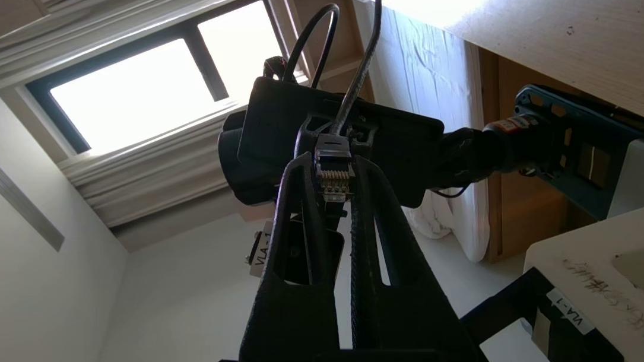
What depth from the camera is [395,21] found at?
1856 mm

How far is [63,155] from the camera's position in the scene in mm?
2551

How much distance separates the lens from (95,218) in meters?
2.759

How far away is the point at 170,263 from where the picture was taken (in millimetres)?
2815

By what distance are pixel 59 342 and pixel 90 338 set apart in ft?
0.839

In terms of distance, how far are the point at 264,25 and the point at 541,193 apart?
1.892 metres

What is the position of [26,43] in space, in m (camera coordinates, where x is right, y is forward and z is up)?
(-1.722, 2.129, 0.804)

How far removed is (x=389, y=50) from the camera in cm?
207.9

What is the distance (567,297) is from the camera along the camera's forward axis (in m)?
0.315

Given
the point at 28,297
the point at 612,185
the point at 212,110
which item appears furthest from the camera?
the point at 212,110

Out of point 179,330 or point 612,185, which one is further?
point 179,330

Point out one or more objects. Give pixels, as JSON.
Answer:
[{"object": "ethernet cable", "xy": [332, 171]}]

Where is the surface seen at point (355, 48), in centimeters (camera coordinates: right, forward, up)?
(21.8, 256.0, 87.9)

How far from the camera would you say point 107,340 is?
237.1 cm

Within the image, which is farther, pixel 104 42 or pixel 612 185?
pixel 104 42

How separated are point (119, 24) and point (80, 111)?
2.409ft

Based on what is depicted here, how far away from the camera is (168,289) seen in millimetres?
2595

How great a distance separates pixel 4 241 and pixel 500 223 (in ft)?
8.258
